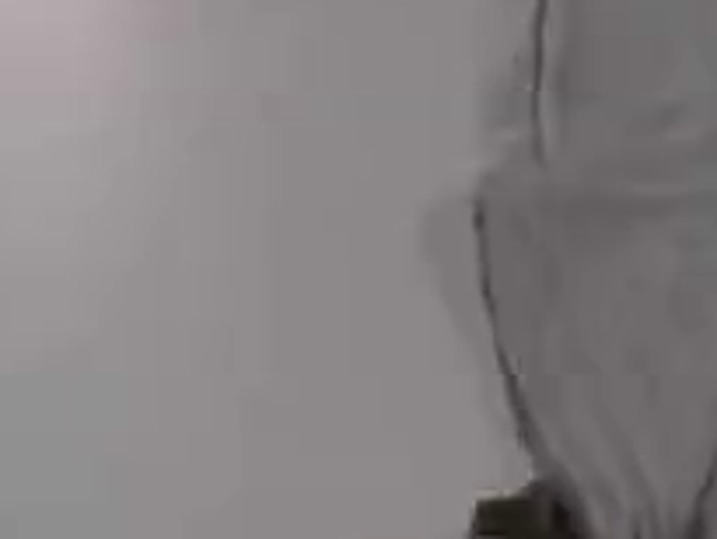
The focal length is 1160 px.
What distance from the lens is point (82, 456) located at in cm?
22.9

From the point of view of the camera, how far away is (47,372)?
24.5 centimetres

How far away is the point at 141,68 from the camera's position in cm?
32.8

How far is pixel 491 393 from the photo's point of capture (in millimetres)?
245

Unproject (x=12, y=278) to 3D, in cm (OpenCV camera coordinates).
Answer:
(-7.1, 0.2, 26.4)

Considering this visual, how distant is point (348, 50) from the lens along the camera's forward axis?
0.342 m

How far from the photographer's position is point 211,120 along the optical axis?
312mm

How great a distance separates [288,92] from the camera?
324 millimetres

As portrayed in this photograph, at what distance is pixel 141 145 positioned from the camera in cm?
30.3

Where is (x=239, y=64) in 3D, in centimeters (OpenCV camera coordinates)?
(-3.1, -5.7, 33.3)

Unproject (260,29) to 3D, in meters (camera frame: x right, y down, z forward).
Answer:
(-0.026, -0.070, 0.347)

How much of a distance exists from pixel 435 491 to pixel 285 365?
0.144ft

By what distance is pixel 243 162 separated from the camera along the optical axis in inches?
11.77

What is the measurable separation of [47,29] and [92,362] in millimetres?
129
